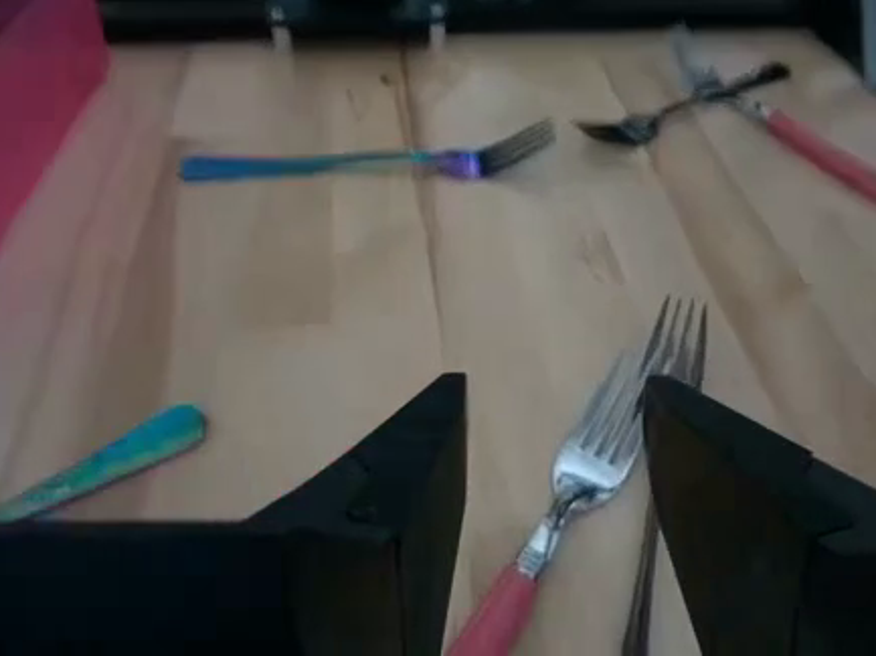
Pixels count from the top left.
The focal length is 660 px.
- What's the forward offset of the silver fork at (595, 460) from the fingertips along the tool axis, in cm? Roughly is fine. Return JSON.
- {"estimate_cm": 12}
- Which direction, left or right, aligns the end effector with the dark fork at (460, 162)? Return JSON.
- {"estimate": "left"}
- To aim at the silver fork at (595, 460), must I shift up or down in what my camera sees? Return JSON.
- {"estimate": "down"}
- Distance from the jaw tips to the dark fork at (460, 162) along the approach axis, in cm? Roughly is fine. Return JSON.
- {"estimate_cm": 27}
- How far do I need to slide sideways to line up with the silver fork at (595, 460), in cm? Roughly is fine. Return JSON. Use signs: + is left.
- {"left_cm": -2}
